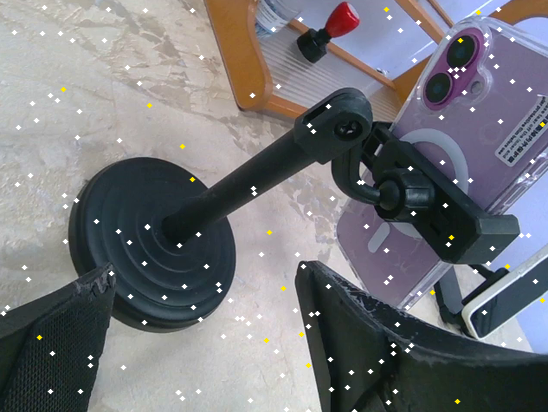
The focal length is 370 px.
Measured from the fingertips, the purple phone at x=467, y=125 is 13.1 cm away.
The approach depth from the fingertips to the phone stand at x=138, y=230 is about 5.2 cm.
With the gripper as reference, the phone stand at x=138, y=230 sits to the left.
